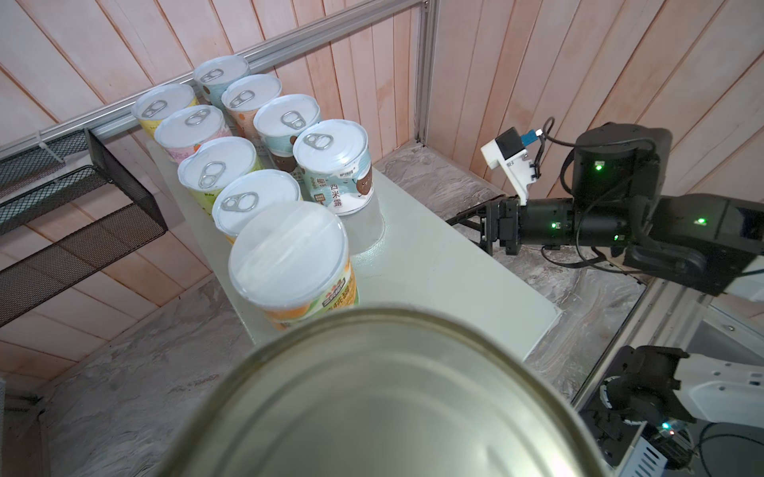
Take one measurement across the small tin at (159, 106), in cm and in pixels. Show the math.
Real size ~ 7.7 cm
Endpoints: (139, 122), (188, 85)
Apparent size = sqrt((188 - 139)**2 + (122 - 85)**2) = 61 px
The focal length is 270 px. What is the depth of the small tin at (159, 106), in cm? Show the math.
Distance = focal length * real size / apparent size = 270 * 7.7 / 61 = 34.1 cm
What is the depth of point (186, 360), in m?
0.58
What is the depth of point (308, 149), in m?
0.27
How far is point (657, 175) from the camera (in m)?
0.24
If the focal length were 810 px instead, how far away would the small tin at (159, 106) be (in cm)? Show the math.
Distance = focal length * real size / apparent size = 810 * 7.7 / 61 = 102.2 cm
